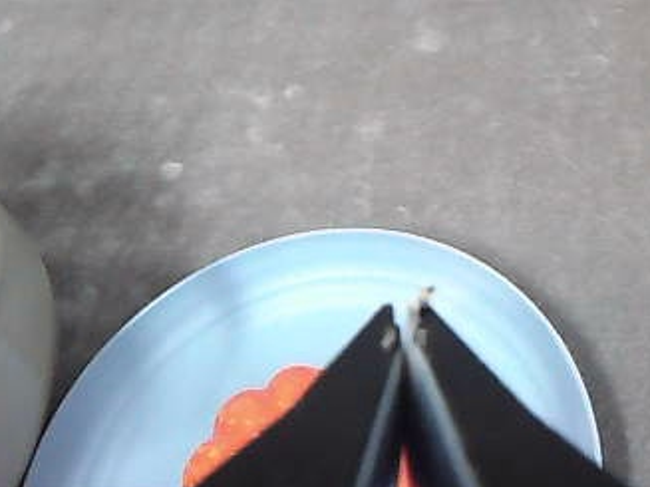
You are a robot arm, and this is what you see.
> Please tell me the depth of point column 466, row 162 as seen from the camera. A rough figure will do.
About 16 inches.
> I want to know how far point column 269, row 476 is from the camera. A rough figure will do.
About 3 inches.
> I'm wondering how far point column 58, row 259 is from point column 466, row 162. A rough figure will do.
About 8 inches.
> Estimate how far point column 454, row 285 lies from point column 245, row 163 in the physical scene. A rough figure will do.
About 5 inches.
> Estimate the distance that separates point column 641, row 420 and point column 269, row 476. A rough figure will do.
About 10 inches.
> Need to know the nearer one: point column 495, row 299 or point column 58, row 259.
Point column 495, row 299.
